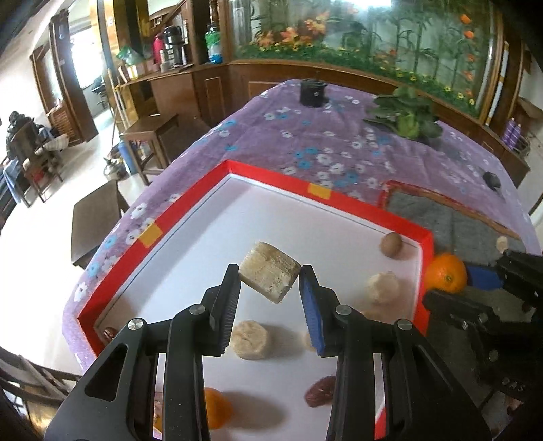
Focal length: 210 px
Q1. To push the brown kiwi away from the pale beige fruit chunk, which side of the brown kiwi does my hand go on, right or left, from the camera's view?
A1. Left

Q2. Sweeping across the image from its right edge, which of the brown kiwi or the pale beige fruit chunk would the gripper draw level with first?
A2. The brown kiwi

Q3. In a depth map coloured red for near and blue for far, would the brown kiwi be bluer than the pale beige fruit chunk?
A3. Yes

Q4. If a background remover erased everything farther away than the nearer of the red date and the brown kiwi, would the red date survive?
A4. Yes

